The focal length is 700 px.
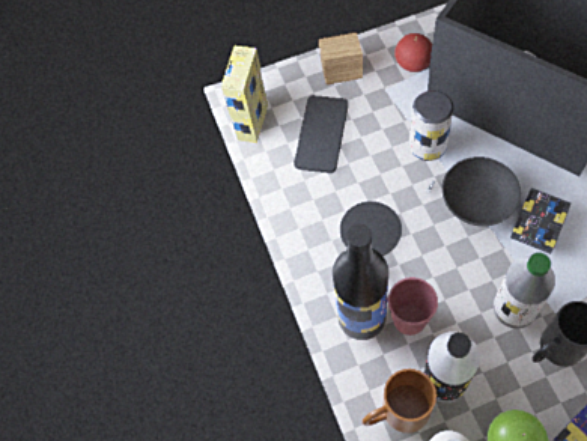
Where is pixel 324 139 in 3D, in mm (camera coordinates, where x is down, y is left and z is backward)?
(-144, -55, -1239)

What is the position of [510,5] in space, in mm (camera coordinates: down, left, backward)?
(-381, -385, -1209)

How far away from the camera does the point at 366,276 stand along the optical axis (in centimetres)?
88.7

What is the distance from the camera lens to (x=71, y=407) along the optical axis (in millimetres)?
1947

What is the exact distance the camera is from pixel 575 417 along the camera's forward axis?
0.97 meters

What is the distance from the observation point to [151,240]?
2151 mm

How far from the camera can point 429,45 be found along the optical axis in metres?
1.25

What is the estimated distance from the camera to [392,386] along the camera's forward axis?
1010 mm

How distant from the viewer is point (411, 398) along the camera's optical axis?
1028mm

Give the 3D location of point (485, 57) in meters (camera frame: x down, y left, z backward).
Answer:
(-0.253, -0.299, -1.069)

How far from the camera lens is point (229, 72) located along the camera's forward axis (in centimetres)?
113.7

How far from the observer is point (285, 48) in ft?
7.99

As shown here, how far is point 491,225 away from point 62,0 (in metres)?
2.09
